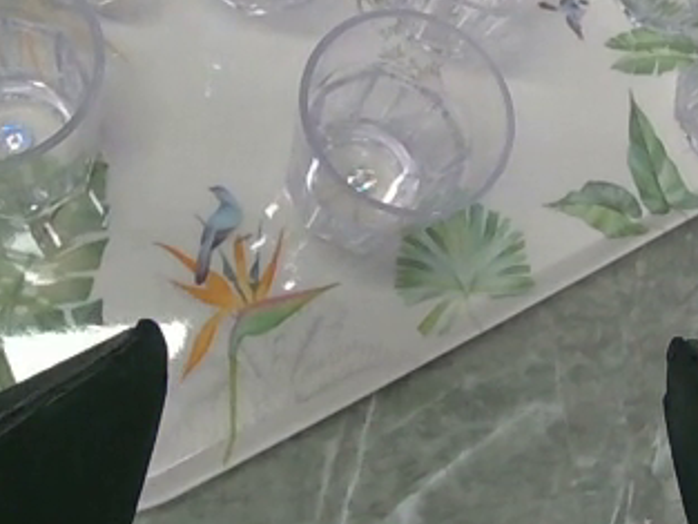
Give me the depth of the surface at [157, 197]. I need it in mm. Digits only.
391
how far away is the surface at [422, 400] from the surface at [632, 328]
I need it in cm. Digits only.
11.9
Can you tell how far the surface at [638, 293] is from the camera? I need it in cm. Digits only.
43.9
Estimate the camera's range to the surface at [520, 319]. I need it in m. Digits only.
0.421
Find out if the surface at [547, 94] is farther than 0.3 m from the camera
yep
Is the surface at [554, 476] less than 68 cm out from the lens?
yep
